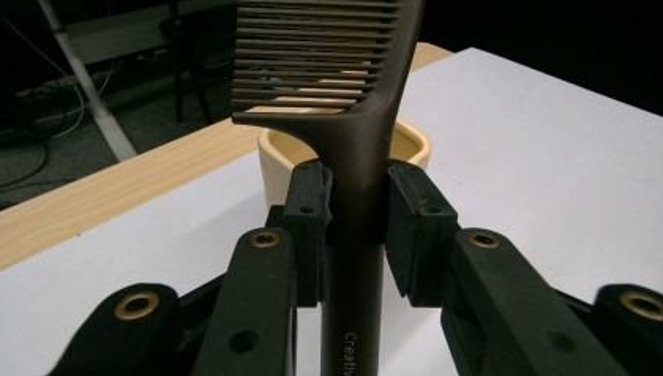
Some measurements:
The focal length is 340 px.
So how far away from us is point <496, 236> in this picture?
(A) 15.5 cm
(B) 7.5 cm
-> B
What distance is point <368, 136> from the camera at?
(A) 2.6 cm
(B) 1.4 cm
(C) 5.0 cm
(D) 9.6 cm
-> D
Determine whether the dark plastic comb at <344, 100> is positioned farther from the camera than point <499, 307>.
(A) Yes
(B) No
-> A
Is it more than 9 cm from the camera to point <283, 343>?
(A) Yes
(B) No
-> B
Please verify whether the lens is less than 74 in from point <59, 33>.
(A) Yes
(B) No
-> A
